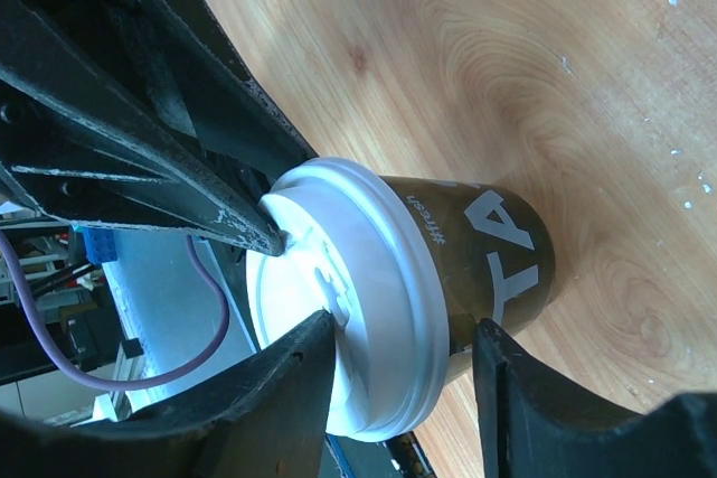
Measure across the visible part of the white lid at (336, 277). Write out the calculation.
Actual size ≈ 8.3 cm
Edges: (297, 168), (393, 435)
Size in the image = √((393 − 297)² + (435 − 168)²) = 284 px
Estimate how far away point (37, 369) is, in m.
3.809
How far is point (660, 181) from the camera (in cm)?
16.5
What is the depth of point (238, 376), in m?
0.094
